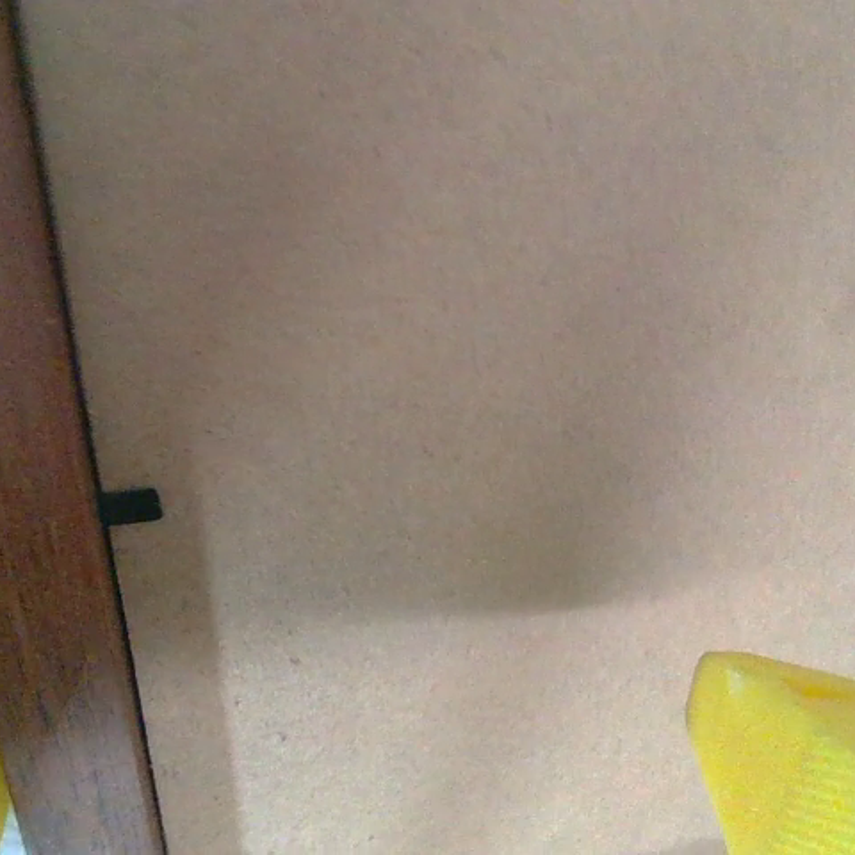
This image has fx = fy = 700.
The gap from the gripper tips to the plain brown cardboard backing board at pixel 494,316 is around 0.053 meters.
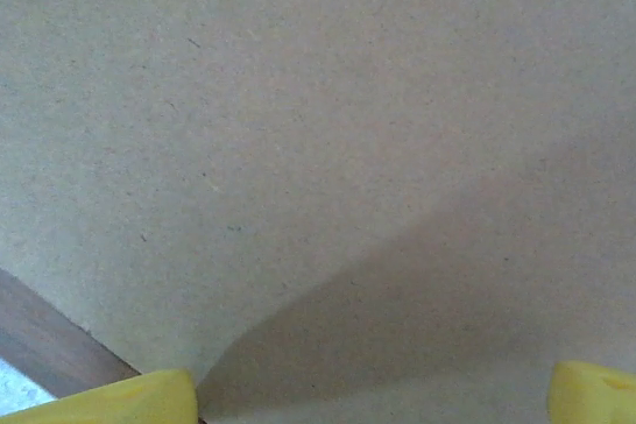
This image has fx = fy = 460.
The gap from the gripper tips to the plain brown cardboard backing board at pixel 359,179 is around 0.048 meters.
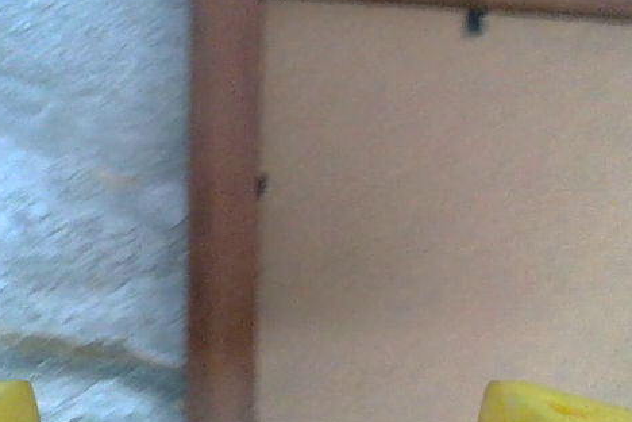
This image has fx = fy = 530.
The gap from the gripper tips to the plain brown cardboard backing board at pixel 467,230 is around 0.075 meters.
